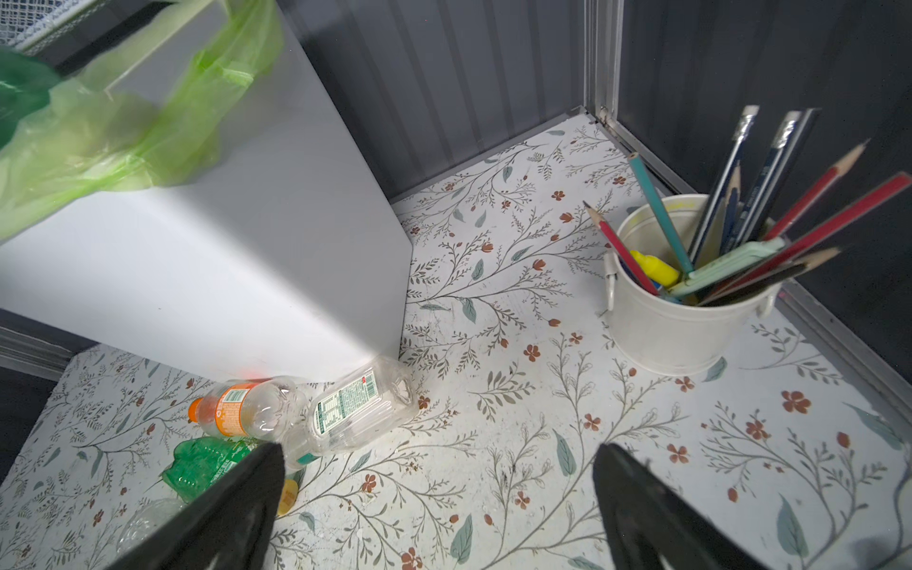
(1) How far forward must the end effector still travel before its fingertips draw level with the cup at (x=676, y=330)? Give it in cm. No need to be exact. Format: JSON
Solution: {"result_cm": 12}
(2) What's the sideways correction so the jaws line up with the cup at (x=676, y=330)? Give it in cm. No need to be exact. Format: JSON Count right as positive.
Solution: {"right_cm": 17}
